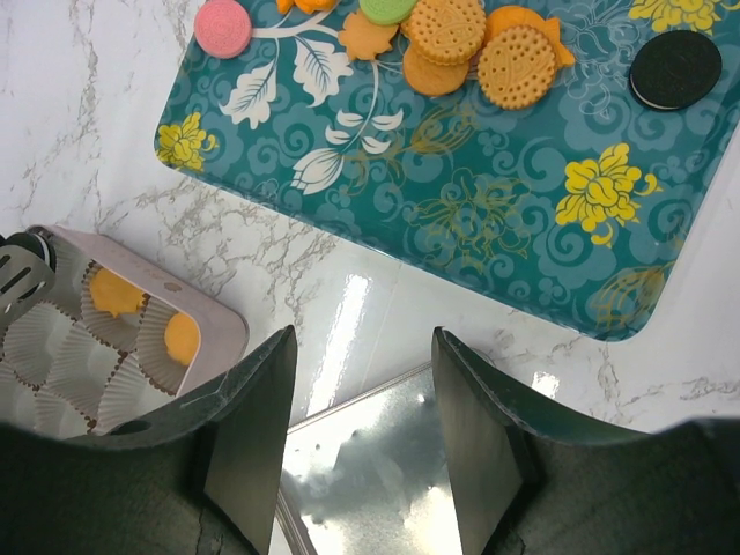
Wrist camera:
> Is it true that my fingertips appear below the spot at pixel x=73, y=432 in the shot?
no
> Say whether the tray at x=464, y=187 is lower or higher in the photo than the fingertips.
higher
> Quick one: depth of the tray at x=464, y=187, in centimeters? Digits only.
30.4
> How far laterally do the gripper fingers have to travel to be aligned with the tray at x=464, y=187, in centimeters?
right: 6.8
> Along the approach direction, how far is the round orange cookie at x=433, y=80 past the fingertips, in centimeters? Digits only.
20.8
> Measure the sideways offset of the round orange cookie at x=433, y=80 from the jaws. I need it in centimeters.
right: 4.6
